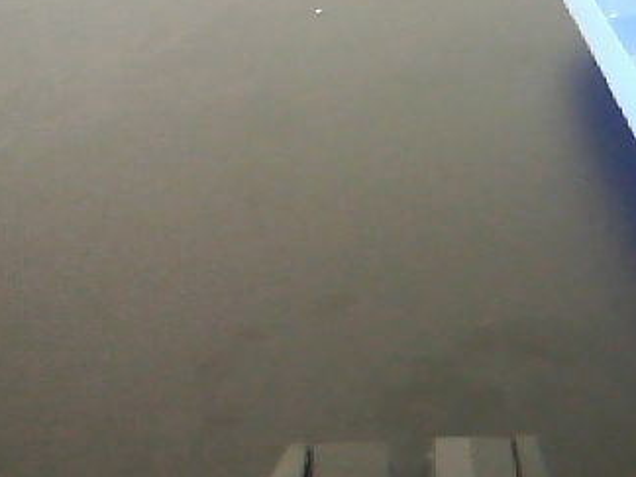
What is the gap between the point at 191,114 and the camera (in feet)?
1.666

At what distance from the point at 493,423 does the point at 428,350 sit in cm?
4.1

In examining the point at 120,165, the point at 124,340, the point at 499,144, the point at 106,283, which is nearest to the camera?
the point at 124,340

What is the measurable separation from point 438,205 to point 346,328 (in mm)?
80

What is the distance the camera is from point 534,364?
30.6 centimetres

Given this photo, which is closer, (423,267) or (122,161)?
(423,267)

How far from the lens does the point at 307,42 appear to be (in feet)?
1.834

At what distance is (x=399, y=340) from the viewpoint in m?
0.329

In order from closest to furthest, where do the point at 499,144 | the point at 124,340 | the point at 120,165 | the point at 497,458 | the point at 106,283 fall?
the point at 497,458 → the point at 124,340 → the point at 106,283 → the point at 499,144 → the point at 120,165

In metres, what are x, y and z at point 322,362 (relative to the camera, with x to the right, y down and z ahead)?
(0.002, 0.042, 0.328)

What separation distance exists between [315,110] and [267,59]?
79 millimetres

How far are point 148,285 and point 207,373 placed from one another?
0.064 metres

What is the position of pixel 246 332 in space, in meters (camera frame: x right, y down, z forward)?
(-0.025, 0.034, 0.349)

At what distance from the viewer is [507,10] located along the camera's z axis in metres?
0.545

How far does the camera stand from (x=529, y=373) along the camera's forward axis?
30.3 centimetres

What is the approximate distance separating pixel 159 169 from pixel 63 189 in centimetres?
4.4

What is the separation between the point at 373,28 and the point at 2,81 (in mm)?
217

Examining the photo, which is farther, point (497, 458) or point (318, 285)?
point (318, 285)

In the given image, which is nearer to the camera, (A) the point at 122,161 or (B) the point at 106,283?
(B) the point at 106,283

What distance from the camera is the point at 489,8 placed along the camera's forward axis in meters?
0.553

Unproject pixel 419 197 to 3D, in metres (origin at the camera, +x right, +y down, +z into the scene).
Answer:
(0.042, -0.017, 0.402)

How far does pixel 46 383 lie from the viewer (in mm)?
348

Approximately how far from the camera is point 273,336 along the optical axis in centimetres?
34.4
